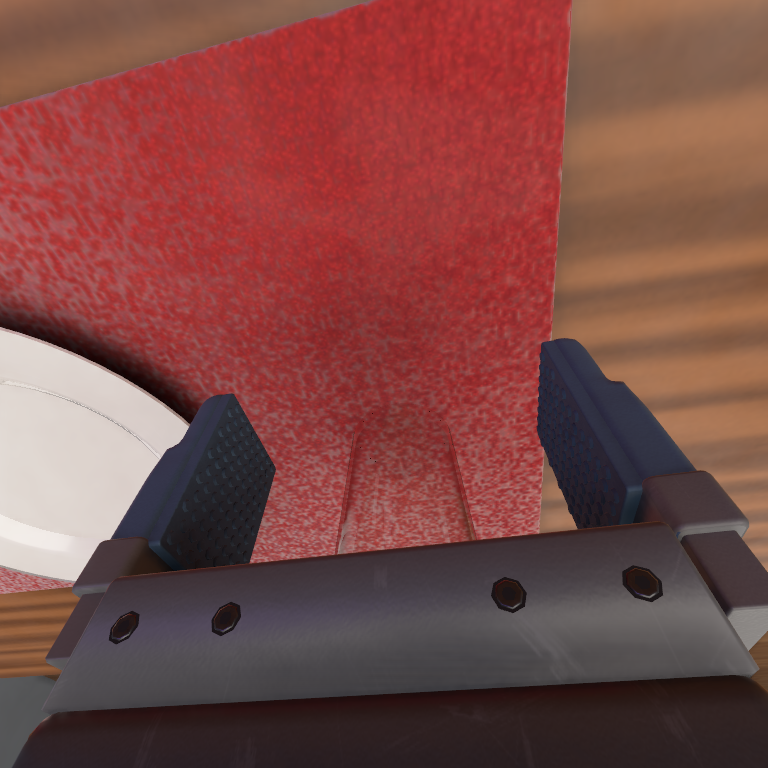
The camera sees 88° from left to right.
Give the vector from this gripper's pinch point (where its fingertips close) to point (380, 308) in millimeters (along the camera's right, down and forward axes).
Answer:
(-4, -47, 65)

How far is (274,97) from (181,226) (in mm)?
67

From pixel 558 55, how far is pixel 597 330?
126mm

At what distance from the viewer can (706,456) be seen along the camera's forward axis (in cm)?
27.3

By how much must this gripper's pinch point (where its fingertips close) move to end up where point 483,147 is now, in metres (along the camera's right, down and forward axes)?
(0.036, -0.102, 0.022)

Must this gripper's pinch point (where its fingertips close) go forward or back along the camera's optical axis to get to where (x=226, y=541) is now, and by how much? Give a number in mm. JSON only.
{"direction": "back", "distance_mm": 22}

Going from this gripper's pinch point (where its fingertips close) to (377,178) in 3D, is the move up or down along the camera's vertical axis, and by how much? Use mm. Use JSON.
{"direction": "up", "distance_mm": 93}

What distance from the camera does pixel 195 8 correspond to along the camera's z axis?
0.136 m

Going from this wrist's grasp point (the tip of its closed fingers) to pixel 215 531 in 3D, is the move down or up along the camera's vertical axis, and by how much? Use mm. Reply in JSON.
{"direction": "down", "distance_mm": 29}

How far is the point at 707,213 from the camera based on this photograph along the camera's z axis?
176mm

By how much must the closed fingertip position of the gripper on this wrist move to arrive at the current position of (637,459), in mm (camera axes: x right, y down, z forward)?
(46, 5, -55)

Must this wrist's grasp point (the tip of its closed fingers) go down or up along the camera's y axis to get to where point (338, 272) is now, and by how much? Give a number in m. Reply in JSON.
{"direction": "up", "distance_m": 0.062}

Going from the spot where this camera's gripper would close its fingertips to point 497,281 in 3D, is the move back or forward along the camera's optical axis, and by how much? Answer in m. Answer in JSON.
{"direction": "forward", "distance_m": 0.056}

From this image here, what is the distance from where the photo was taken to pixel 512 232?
0.173 meters

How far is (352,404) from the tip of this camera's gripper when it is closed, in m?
0.106

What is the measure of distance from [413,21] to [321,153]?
51 millimetres

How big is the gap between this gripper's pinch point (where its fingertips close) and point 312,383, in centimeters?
10.4

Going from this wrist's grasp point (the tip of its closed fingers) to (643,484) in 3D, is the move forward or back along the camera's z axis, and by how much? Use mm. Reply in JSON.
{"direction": "back", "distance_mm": 59}

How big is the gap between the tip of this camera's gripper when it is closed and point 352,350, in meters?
0.087

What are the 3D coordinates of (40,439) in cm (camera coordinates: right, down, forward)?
(-21.5, 3.5, 24.8)
